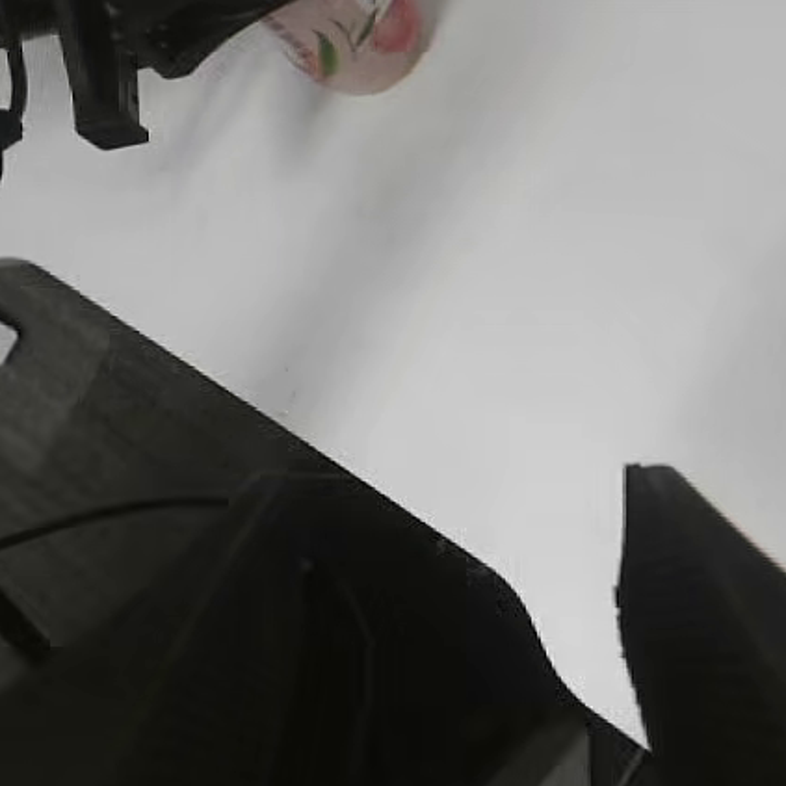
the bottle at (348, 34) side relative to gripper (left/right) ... Left.
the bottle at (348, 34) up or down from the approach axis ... Up.
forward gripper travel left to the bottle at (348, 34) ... 31.1 cm.
